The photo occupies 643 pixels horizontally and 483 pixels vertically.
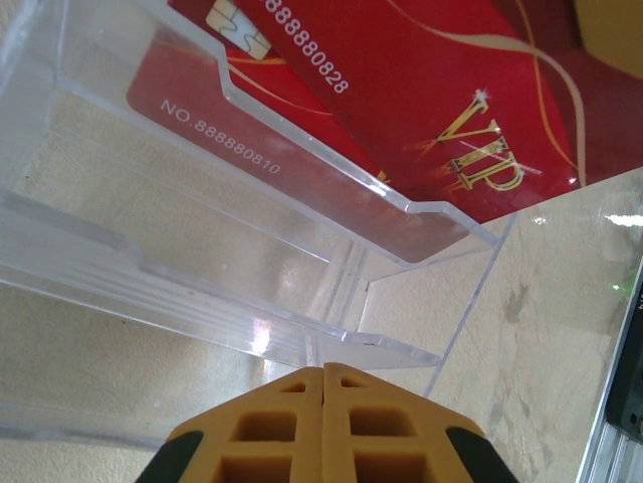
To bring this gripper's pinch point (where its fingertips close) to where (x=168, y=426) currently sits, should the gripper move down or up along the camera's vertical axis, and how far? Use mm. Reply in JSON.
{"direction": "down", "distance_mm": 21}

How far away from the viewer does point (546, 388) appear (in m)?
0.222

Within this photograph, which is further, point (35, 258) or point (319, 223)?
point (319, 223)

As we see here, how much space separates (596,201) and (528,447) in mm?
151

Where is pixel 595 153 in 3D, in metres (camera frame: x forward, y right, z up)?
(0.076, 0.055, 0.017)

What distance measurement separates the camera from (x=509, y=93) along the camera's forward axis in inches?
2.74

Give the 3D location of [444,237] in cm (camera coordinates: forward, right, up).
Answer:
(10.1, 3.3, 0.0)

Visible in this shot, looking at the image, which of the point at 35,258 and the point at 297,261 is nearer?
the point at 35,258

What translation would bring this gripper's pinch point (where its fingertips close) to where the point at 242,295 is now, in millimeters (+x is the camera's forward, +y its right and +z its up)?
(31, -25, 16)

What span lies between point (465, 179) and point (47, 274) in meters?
0.103

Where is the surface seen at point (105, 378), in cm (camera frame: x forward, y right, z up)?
(10.6, -5.8, -3.8)

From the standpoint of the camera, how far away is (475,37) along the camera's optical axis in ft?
0.204

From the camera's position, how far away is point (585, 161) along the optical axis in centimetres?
7.8

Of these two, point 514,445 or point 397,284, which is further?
point 514,445

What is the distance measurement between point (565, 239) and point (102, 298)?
0.765ft

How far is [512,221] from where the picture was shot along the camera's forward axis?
0.187 metres

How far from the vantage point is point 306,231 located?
0.135 meters

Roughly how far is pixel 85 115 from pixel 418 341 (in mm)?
144

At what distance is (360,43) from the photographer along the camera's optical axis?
0.211 ft

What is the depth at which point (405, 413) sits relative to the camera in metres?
0.070

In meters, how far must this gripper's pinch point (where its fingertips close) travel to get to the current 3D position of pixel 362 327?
0.060

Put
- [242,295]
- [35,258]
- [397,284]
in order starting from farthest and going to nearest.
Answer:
[397,284] → [242,295] → [35,258]

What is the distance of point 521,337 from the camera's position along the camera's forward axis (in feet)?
0.677

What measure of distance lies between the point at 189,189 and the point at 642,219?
31.2 cm

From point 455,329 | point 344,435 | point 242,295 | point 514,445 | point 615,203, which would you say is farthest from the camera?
point 615,203

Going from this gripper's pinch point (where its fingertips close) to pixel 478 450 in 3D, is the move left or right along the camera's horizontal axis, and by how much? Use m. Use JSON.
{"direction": "right", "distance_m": 0.023}

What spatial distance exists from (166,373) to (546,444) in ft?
0.733
